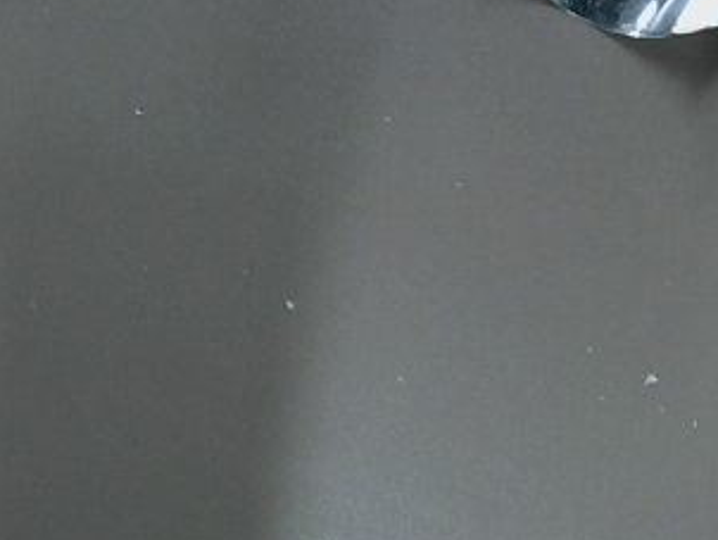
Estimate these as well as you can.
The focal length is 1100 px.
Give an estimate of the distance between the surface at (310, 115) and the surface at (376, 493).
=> 4.3 inches
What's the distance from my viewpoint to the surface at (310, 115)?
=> 12.0 inches
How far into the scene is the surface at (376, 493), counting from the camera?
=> 12.3 inches
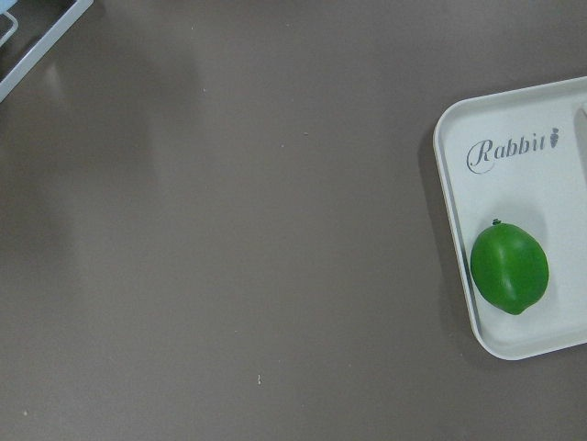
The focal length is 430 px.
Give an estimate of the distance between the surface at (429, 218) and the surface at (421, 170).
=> 1.6 inches
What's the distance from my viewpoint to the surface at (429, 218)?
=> 14.3 inches
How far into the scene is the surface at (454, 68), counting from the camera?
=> 14.5 inches
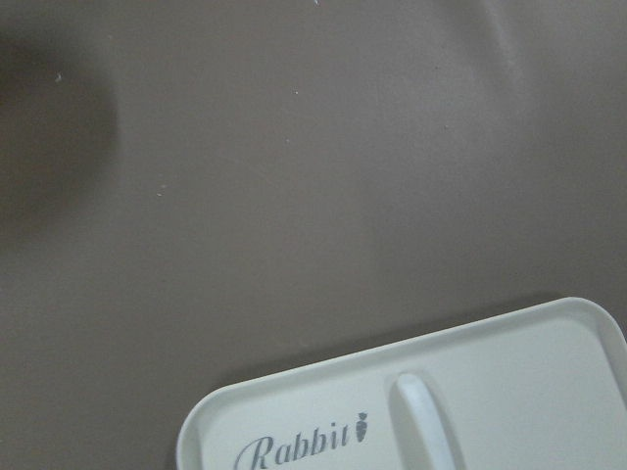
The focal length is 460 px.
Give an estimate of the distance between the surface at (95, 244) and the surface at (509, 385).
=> 11.7 inches
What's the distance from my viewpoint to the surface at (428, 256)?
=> 13.2 inches
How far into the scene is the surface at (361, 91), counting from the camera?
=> 14.6 inches
